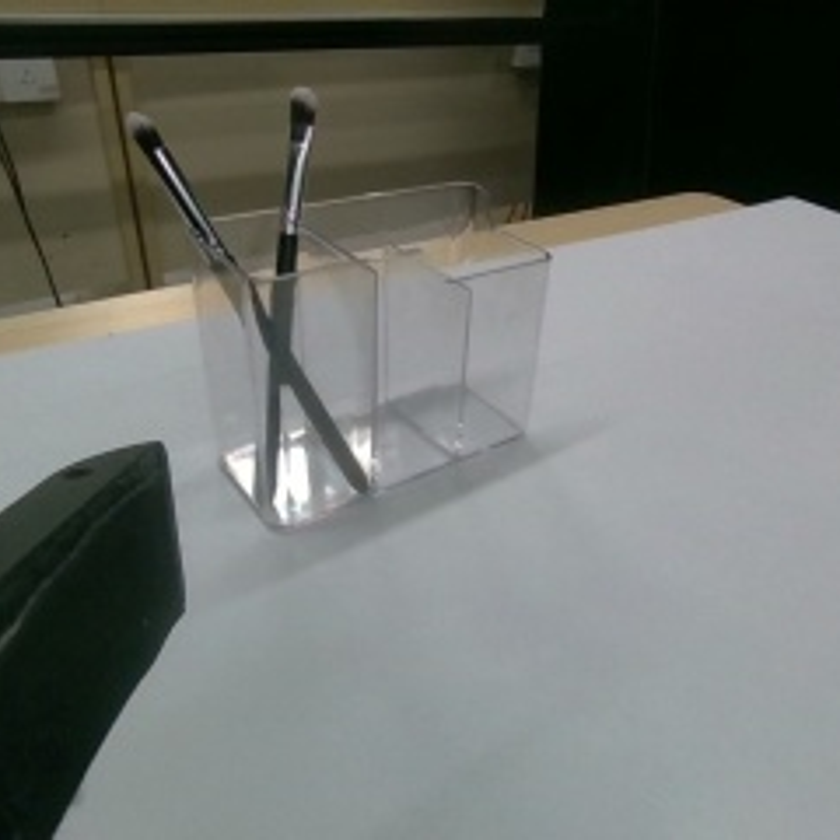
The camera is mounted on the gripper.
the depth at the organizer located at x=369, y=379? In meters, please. 0.269 m
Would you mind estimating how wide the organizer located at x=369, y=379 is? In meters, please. 0.133 m
